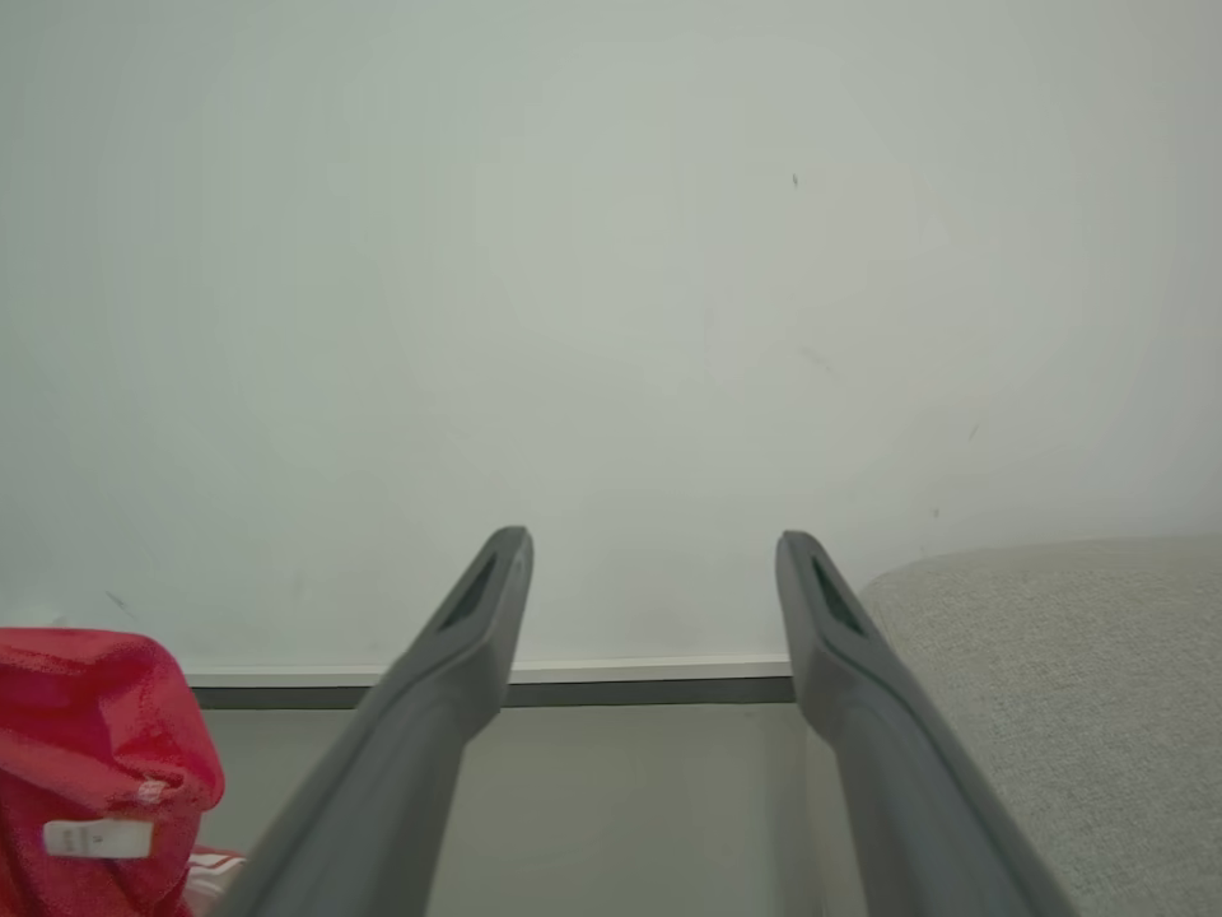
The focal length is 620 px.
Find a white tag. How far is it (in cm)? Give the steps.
Position in the image: (106, 838)
Opposite edges: (43, 839), (150, 839)
Size in the image = 150 − 43 = 107 px
Physical size ≈ 3.7 cm
Distance = focal length × physical size / size in the image = 620 × 3.7 / 107 = 21.4 cm
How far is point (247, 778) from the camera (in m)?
0.76
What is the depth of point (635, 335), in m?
0.62
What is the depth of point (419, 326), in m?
0.63
